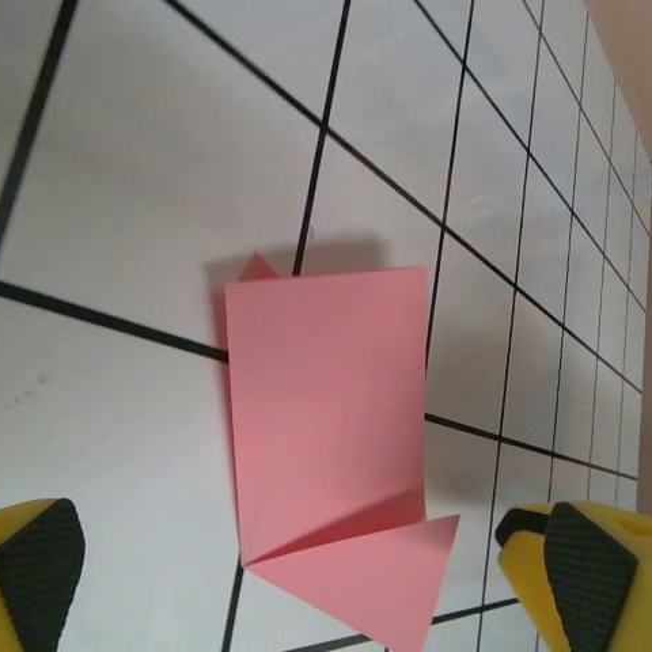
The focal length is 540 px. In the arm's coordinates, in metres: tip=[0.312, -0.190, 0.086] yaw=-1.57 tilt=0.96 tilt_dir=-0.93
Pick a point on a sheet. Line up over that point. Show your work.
Sheet: pixel (329, 409)
Spot straight below the gripper: (96, 464)
Gap right in the image: about 0.087 m
Gap up in the image: about 0.010 m
Image right, in the arm's axes = (cos(yaw), sin(yaw)) = (cos(-1.57), sin(-1.57)) = (0.001, -1.000)
Image up, in the arm's axes = (-sin(yaw), cos(yaw)) = (1.000, 0.001)
Move = gap right * image right + gap up * image up = 0.087 * (0.001, -1.000) + 0.010 * (1.000, 0.001) = (0.010, -0.087) m
Target = tip + move = (0.312, -0.190) + (0.010, -0.087) = (0.322, -0.277) m
Distance to move = sqrt(0.010^2 + (-0.087)^2) = 0.088 m
Lined up before moving (within 0.02 m)? 0.088 >= 0.02, so no
